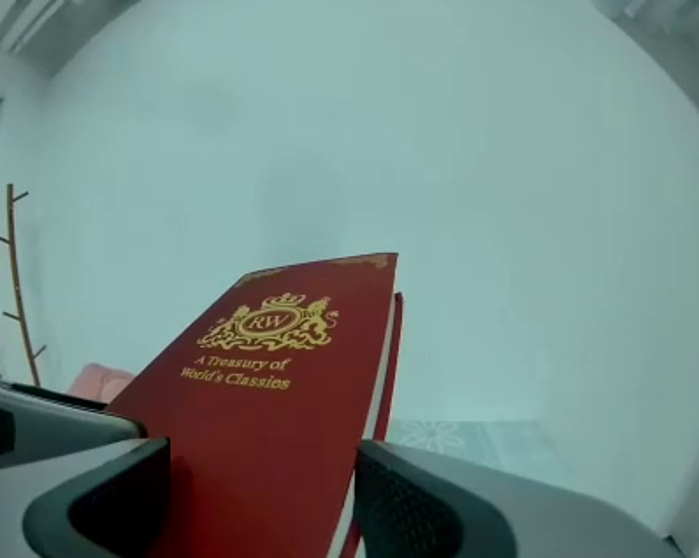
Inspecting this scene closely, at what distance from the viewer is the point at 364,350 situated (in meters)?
0.117

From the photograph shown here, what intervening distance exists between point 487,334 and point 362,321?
24.53 inches

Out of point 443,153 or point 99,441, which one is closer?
point 99,441

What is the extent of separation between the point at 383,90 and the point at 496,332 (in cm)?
66.6

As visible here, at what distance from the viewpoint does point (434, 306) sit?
0.658 m

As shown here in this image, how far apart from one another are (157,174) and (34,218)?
115.6 cm

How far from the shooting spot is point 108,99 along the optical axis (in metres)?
0.775

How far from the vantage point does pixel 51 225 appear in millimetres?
830

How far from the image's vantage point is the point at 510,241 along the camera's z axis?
64.1 centimetres

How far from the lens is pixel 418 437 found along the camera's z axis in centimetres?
59.9

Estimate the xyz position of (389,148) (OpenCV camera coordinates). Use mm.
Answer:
(109, -326, 667)

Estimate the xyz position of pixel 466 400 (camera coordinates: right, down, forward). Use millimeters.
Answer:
(314, 299, 649)

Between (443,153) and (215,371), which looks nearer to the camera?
(215,371)

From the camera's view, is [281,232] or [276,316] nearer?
[276,316]

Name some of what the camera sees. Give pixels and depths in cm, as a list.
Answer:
- book (260, 437): 8.5 cm

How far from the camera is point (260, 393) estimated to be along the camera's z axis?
0.101m

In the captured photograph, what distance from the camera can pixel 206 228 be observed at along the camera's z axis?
2.362ft

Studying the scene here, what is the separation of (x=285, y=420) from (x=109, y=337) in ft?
3.892
